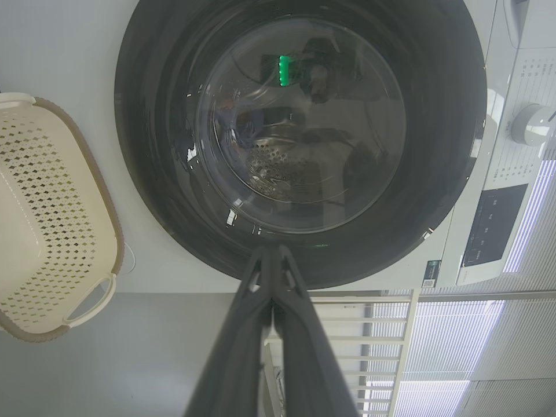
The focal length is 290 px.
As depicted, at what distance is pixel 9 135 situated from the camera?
37.8 centimetres

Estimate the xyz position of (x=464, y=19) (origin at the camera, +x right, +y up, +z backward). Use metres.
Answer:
(0.198, 0.201, -0.280)

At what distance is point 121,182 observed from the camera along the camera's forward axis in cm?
45.0

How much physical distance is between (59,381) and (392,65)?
2.394 feet

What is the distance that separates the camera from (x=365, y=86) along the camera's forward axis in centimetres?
36.5

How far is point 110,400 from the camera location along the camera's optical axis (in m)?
0.602

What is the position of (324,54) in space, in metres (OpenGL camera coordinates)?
(0.060, 0.200, -0.353)

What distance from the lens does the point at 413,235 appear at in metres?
0.397

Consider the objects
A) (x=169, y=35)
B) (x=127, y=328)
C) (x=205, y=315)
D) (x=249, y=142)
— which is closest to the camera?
(x=169, y=35)

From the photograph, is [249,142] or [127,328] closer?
[249,142]

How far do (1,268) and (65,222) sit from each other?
0.106 m

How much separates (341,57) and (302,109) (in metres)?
0.085

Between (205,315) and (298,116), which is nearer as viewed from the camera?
(298,116)

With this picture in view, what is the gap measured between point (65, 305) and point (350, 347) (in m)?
1.729

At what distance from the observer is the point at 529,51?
1.033 ft

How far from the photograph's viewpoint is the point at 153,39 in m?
0.316

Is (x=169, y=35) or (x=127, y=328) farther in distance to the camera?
(x=127, y=328)

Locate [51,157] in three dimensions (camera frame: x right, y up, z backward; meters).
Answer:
(-0.346, 0.078, -0.417)

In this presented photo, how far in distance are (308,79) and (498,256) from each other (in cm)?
43.7

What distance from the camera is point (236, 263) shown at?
1.463 feet

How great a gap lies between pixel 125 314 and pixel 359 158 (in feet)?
2.120

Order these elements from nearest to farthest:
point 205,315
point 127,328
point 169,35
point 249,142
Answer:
point 169,35, point 249,142, point 127,328, point 205,315

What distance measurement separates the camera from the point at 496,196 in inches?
16.20
